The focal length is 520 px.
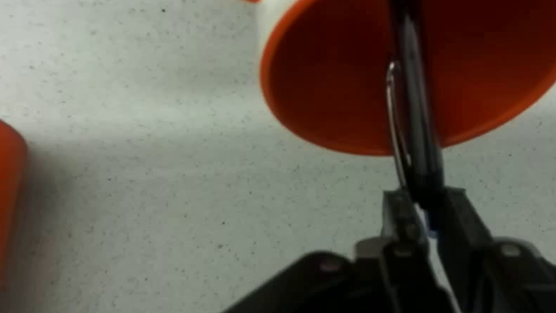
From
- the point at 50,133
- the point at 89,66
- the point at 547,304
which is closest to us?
the point at 547,304

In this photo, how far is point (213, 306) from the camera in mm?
330

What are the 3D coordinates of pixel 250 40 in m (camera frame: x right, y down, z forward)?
(-0.013, -0.058, 0.261)

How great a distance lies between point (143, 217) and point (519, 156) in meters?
0.263

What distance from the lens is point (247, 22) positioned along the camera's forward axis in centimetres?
25.0

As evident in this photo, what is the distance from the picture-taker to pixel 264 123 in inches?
12.79

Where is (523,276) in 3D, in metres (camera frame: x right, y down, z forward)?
(0.054, 0.027, 0.110)

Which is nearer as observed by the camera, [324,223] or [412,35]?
[412,35]

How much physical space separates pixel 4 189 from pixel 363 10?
237mm

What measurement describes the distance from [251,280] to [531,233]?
0.616 feet

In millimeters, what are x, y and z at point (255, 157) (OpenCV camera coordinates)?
(-15, 1, 359)

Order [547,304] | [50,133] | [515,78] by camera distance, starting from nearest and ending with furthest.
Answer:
1. [547,304]
2. [515,78]
3. [50,133]

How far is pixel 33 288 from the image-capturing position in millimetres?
337

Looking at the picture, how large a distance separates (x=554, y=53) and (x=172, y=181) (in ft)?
0.924

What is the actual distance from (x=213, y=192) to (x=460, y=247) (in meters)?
0.241

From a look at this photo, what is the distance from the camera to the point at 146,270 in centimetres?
34.0

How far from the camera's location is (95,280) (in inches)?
13.32

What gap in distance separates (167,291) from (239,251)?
0.051m

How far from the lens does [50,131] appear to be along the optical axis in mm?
324

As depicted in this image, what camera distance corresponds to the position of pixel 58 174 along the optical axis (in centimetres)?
36.3

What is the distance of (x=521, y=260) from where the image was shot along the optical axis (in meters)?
0.119

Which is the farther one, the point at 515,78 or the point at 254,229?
the point at 254,229

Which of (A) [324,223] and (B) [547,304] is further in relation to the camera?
(A) [324,223]
